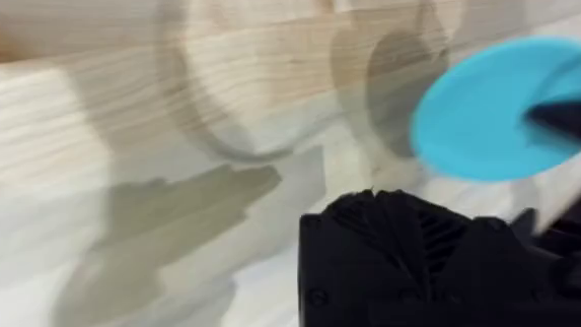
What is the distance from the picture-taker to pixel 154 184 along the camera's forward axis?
19.1 centimetres

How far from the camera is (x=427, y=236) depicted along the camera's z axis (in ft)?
0.521

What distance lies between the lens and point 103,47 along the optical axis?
161 mm

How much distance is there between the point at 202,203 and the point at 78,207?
0.062 metres

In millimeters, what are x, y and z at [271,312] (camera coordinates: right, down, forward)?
(-14, 107, 264)

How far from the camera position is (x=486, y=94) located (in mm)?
226

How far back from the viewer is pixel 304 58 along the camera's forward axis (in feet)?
0.746

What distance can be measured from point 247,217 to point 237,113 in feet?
0.217

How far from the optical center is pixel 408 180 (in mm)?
325

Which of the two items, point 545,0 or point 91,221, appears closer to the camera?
point 91,221

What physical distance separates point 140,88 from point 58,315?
0.118m

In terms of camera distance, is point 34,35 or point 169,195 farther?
point 169,195

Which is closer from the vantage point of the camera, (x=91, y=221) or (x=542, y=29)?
(x=91, y=221)

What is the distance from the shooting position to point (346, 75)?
25.2 centimetres

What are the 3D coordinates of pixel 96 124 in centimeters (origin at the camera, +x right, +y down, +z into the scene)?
(-8.8, -1.8, 16.7)

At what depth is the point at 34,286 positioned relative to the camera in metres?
0.170

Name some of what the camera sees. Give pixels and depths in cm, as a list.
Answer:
- plate (496,114): 23.4 cm

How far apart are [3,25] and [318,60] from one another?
158mm
